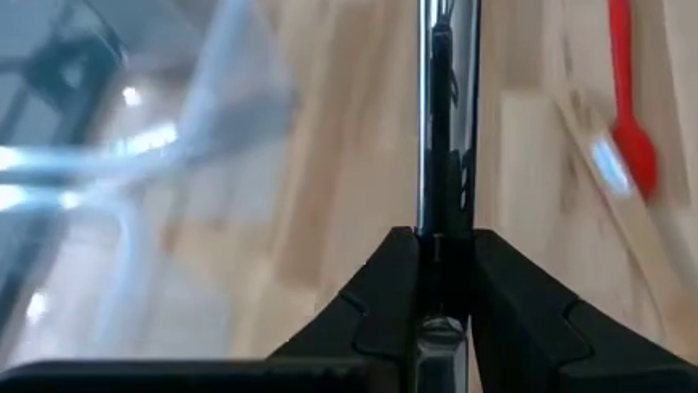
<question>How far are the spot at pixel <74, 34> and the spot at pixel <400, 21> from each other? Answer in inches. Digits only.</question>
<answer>12.4</answer>
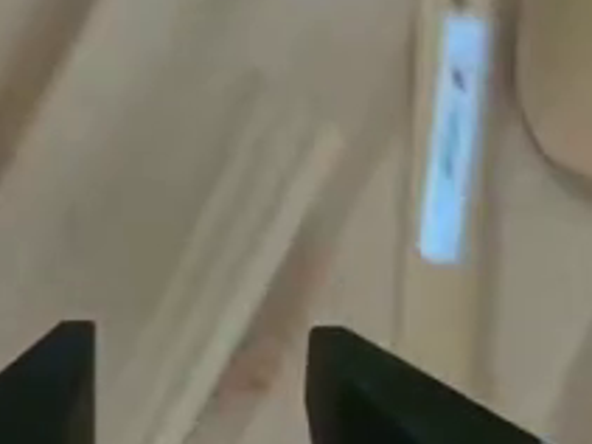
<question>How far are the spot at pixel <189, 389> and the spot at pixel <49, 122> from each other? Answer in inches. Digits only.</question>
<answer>3.7</answer>
